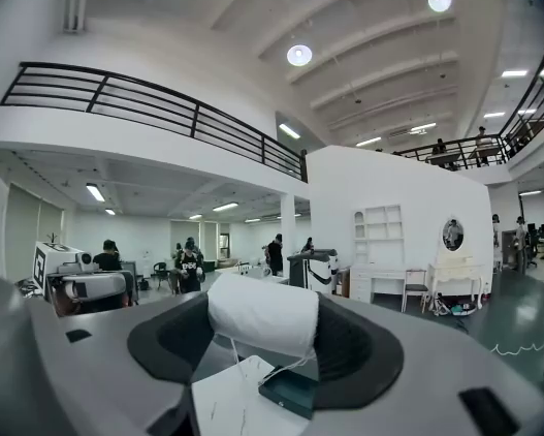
Input: Is the spot at (247, 124) further away from the camera than the spot at (313, 111)?
A. No
B. Yes
Output: A
Input: For this image, determine the depth of the spot at (223, 174).
A. 2.23 m
B. 4.70 m
C. 9.88 m
D. 20.78 m
Output: A
Input: How far off is the spot at (355, 247) from whoever took this picture?
A. 12.54 m
B. 6.21 m
C. 3.08 m
Output: C
Input: Estimate the camera's range to the spot at (331, 118).
A. 15.80 m
B. 5.69 m
C. 9.49 m
D. 26.32 m
Output: B
Input: The spot at (378, 293) vs the spot at (204, 134): is the first one nearer the camera?
A. Yes
B. No
Output: B
Input: Estimate the distance that separates the spot at (355, 247) and the spot at (247, 124).
A. 12.01 m
B. 1.79 m
C. 3.38 m
D. 6.37 m
Output: C
